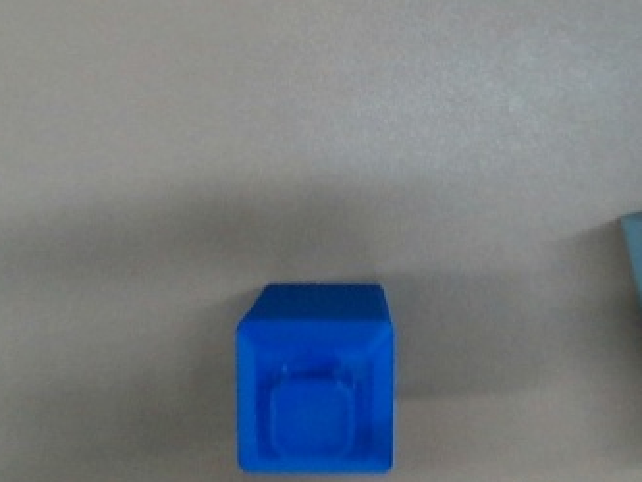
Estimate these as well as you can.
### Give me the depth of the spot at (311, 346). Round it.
Roughly 20 cm

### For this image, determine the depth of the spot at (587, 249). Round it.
Roughly 27 cm

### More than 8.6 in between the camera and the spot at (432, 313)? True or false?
True

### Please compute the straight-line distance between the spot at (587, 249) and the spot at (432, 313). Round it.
Roughly 6 cm

